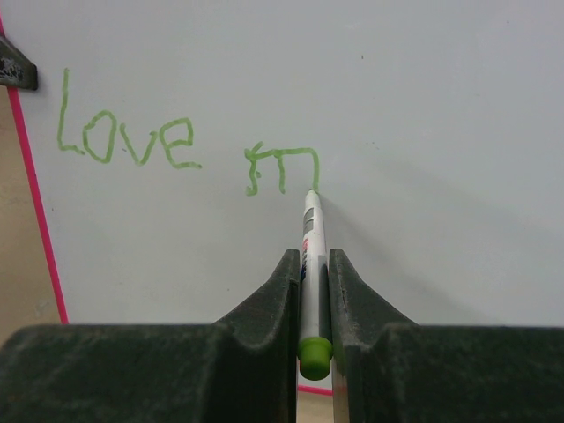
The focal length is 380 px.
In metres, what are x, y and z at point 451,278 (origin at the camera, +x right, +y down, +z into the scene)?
(0.106, 0.042, 0.229)

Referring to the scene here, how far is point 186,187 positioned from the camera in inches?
9.52

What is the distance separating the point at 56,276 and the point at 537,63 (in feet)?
1.080

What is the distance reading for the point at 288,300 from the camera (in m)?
0.095

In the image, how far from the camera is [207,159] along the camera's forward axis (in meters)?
0.232

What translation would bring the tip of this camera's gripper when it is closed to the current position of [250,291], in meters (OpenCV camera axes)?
(-0.034, 0.036, 0.114)

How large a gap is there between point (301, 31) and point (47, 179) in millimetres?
186

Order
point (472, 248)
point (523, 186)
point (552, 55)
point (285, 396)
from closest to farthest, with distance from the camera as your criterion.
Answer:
1. point (285, 396)
2. point (552, 55)
3. point (523, 186)
4. point (472, 248)

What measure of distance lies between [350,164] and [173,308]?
0.165m

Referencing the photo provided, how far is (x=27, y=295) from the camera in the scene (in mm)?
365

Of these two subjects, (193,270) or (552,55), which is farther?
(193,270)

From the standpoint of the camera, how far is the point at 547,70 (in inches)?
6.92

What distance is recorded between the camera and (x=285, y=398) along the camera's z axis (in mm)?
74

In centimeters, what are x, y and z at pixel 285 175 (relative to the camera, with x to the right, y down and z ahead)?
(0.3, -2.1, 22.6)

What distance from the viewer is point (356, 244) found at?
23.4 cm

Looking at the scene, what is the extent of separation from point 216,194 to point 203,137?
0.035 metres

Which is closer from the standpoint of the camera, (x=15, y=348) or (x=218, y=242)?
(x=15, y=348)

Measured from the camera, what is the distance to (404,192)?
215 millimetres

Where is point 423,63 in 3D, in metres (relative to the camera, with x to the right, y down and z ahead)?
(0.072, -0.075, 0.188)

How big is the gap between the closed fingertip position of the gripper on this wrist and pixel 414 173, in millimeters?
94

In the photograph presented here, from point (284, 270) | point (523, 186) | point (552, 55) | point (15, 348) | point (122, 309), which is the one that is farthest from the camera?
point (122, 309)

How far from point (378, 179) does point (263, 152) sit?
0.067 metres

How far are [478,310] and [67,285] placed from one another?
287 mm

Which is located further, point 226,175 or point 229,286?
point 229,286

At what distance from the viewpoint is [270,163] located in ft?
0.739

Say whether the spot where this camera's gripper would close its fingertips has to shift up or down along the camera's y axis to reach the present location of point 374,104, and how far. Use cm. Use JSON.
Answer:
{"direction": "up", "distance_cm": 7.5}

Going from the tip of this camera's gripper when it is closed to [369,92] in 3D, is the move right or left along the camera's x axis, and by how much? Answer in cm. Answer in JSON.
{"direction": "right", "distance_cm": 3.3}
